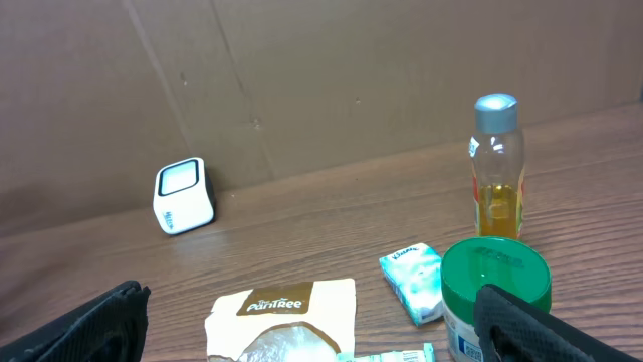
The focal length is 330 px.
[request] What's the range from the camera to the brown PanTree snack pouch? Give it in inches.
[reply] 11.3
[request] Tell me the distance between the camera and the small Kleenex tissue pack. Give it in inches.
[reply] 12.3
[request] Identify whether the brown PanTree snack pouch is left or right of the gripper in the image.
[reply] left
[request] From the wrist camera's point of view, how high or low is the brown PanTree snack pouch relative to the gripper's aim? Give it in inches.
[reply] 6.4 down
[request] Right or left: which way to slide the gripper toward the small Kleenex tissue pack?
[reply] right
